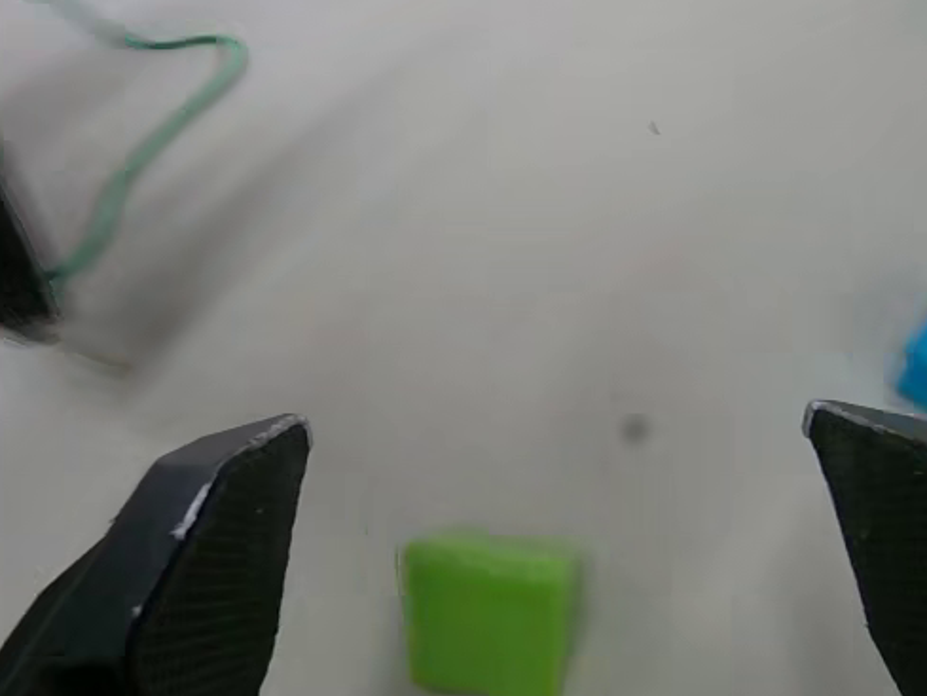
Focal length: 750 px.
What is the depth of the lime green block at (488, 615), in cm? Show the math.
Actual size ≈ 2.9 cm
Edges: (407, 604), (572, 628)
Size in the image = √((572 - 407)² + (628 - 604)²) = 167 px
Depth = focal length · actual size / size in the image = 750 · 2.9 / 167 = 13.0 cm
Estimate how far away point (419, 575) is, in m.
0.13
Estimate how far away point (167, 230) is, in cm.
22.6
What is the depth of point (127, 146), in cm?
25.8
